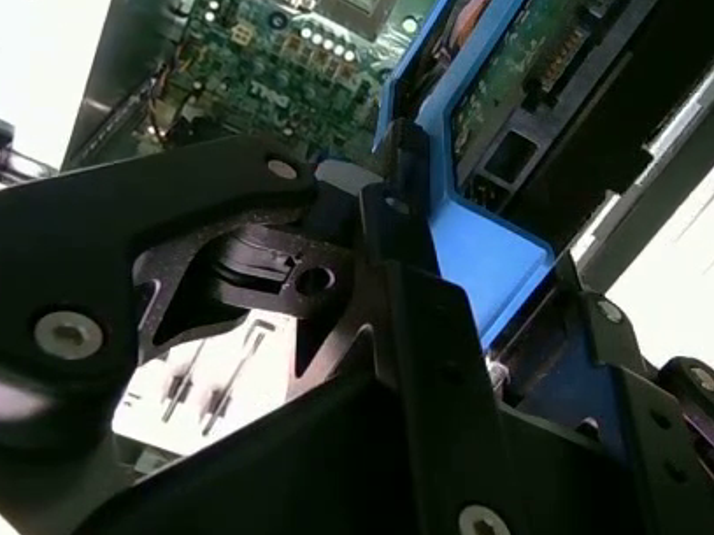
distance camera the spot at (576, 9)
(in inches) 4.6 inches
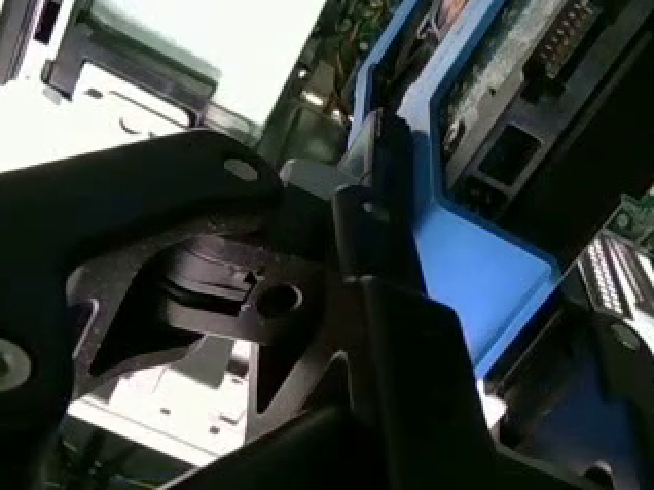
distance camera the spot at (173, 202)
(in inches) 3.8 inches
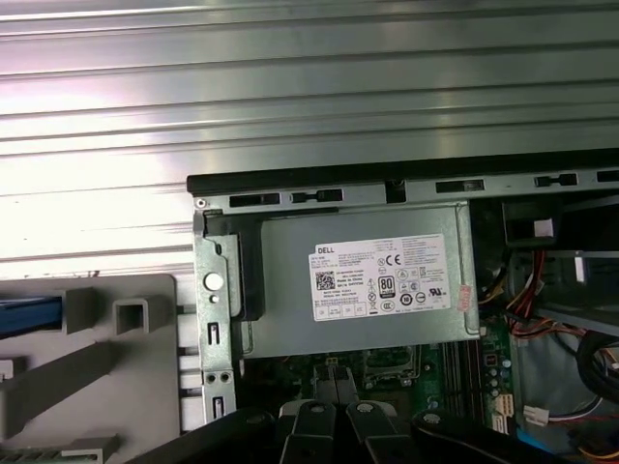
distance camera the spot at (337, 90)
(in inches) 15.0 inches
